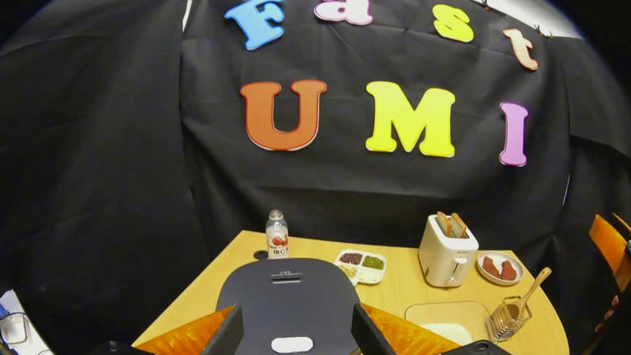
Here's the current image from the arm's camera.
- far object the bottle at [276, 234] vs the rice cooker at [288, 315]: bottle
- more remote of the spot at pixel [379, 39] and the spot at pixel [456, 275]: spot at pixel [379, 39]
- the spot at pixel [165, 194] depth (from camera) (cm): 79
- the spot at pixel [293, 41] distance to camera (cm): 78
